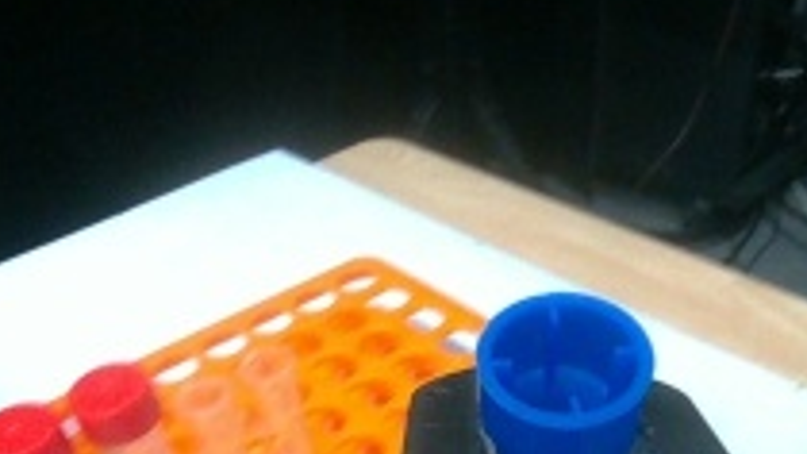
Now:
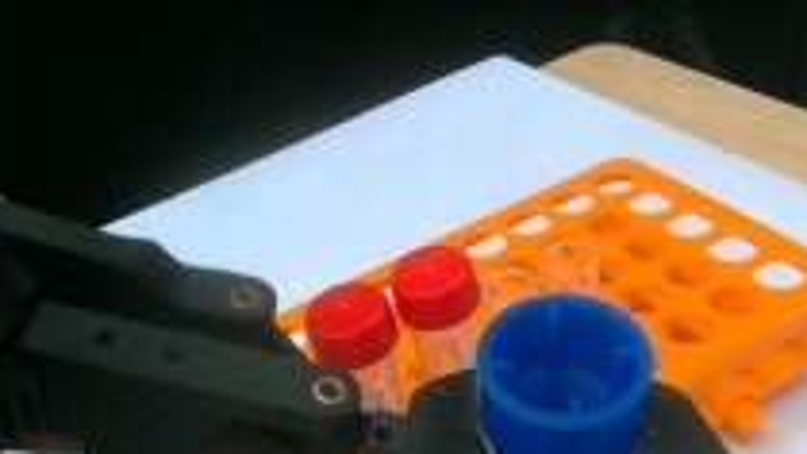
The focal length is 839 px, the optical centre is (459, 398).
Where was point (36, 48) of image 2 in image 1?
out of view
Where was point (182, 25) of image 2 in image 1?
out of view
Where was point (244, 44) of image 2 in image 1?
[35, 127]
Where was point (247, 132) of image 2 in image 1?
[42, 216]
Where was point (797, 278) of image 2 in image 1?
hidden
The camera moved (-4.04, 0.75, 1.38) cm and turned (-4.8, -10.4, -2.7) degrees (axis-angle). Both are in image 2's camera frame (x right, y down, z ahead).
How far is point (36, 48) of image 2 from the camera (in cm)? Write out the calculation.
Match in image 1: out of view, so can't triangulate
Depth ≈ 85.2 cm
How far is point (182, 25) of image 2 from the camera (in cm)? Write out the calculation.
Match in image 1: out of view, so can't triangulate
Depth ≈ 95.6 cm
